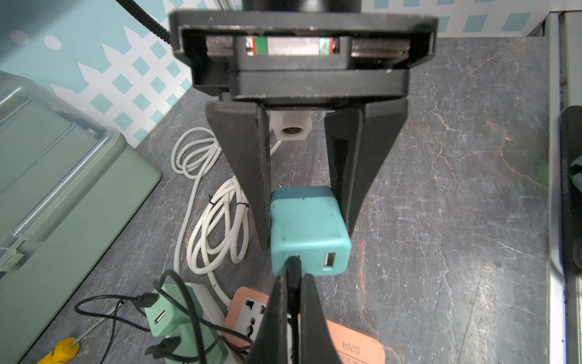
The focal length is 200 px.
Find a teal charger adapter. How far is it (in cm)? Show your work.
Location: (310, 235)
Opposite edges: (270, 232), (346, 230)
Span in the image = sqrt((346 - 270)^2 + (232 - 230)^2) = 76 px
Actual span: about 3.9 cm
Distance = focal length * actual span / span in the image = 200 * 3.9 / 76 = 10.3 cm
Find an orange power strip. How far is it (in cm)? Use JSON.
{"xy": [358, 349], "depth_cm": 17.6}
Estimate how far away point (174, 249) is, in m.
0.317
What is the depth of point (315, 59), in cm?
7.1
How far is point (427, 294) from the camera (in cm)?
20.6
